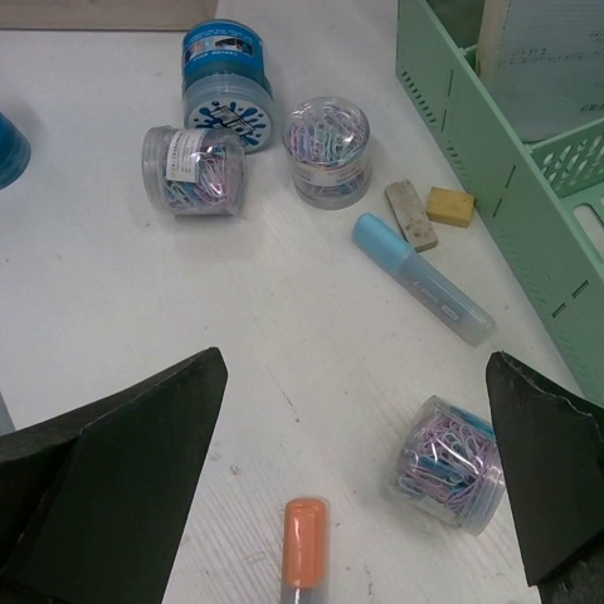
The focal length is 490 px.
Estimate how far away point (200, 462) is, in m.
0.133
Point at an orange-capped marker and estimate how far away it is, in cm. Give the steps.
Pixel: (306, 515)
Opposite edges: (283, 551), (326, 551)
Size in the image = 326 - 283 = 43 px
Real size: about 2.4 cm
Distance from the camera = focal length * real size / size in the image = 490 * 2.4 / 43 = 27.3 cm
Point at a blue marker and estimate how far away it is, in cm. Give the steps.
Pixel: (381, 244)
Opposite edges: (356, 221), (487, 337)
Size in the image = sqrt((487 - 356)^2 + (337 - 221)^2) = 175 px
Real size: about 11.8 cm
Distance from the camera = focal length * real size / size in the image = 490 * 11.8 / 175 = 33.0 cm
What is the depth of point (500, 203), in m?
0.327
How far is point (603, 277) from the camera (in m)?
0.249
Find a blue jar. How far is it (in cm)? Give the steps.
Pixel: (225, 82)
Opposite edges: (183, 86), (269, 86)
Size in the image = 269 - 183 = 86 px
Real size: about 5.9 cm
Distance from the camera = focal length * real size / size in the image = 490 * 5.9 / 86 = 33.6 cm
